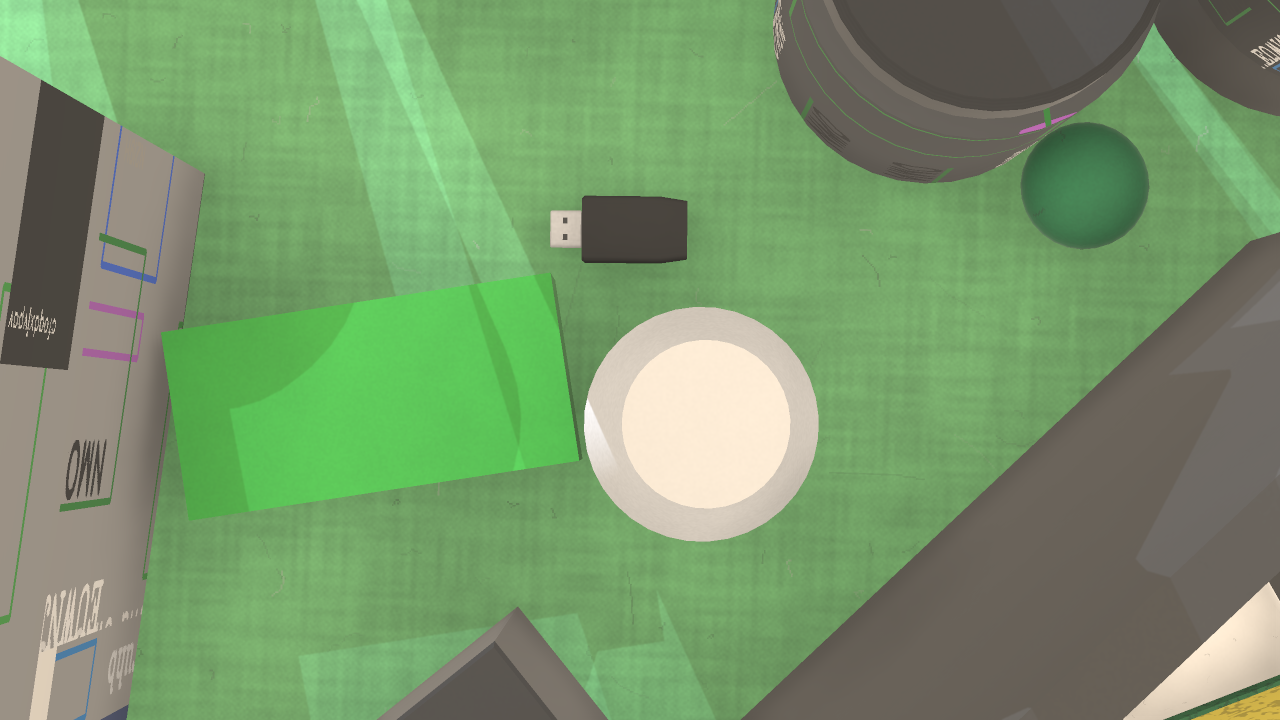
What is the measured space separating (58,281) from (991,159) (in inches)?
7.55

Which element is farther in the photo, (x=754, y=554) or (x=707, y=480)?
(x=754, y=554)

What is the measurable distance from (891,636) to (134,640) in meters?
0.17

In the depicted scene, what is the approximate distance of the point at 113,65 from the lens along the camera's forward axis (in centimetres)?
55.0

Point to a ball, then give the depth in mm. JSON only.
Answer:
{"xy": [1084, 185], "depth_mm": 522}

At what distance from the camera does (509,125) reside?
550 millimetres

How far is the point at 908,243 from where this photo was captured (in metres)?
0.55

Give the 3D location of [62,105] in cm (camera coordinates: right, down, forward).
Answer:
(-9.8, -4.3, 41.5)

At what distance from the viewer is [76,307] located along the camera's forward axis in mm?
445

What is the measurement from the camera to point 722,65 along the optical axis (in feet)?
1.80

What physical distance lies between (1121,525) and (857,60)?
113 millimetres

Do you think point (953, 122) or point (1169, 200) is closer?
point (953, 122)

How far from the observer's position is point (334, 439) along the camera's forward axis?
519mm

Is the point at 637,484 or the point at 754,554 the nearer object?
the point at 637,484

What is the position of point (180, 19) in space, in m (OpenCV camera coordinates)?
(-0.103, -0.076, 0.550)

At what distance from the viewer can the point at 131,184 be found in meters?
0.48

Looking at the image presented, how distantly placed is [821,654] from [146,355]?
0.16 metres

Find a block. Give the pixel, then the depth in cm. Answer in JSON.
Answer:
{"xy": [371, 396], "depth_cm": 51.9}

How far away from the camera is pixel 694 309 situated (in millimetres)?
470
